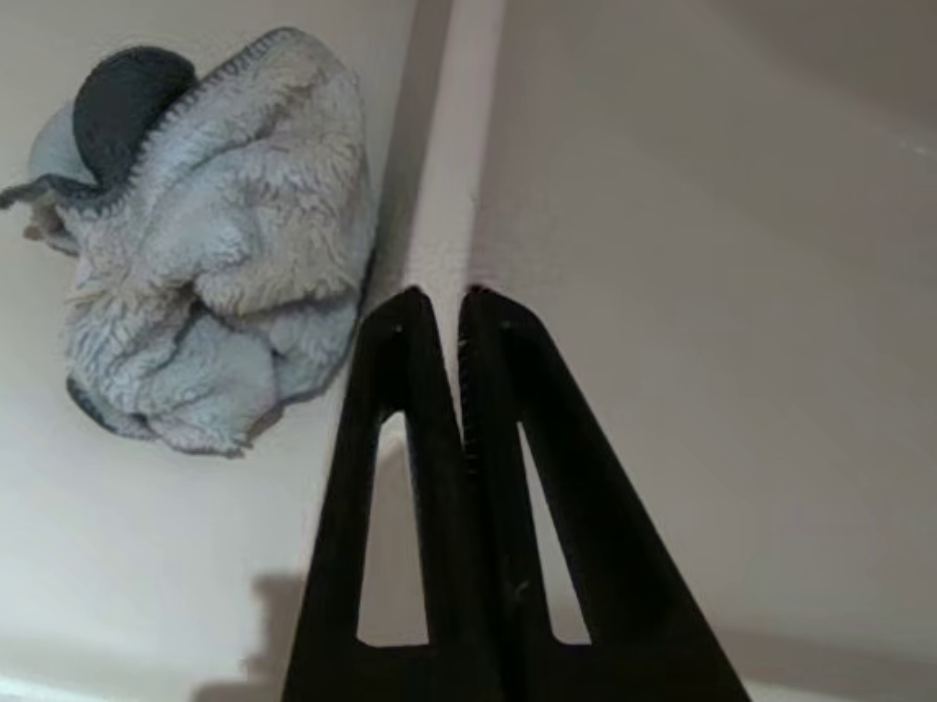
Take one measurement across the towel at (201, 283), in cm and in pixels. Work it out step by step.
True span ~ 11.1 cm
Edge pixels: (160, 47), (231, 457)
Span in pixels = sqrt((231 - 160)**2 + (457 - 47)**2) = 416 px
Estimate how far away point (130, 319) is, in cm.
24.8
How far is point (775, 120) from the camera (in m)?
0.430
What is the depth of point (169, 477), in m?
0.294
